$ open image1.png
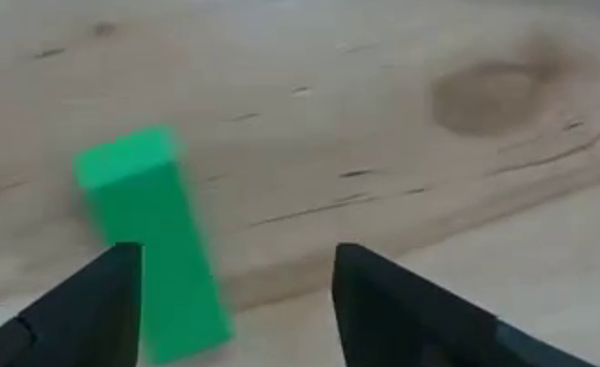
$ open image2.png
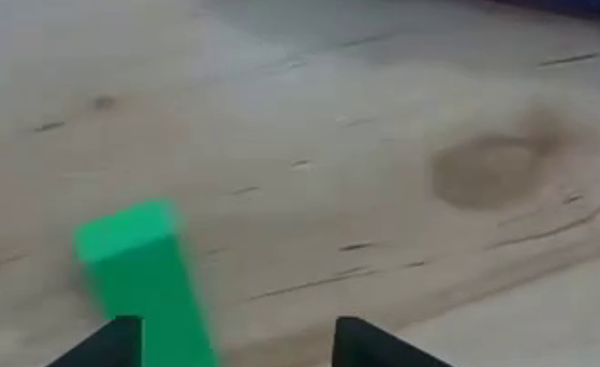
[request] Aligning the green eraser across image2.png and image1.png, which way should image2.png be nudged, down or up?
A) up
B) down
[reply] A)
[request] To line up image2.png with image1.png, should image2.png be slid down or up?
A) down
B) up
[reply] B)
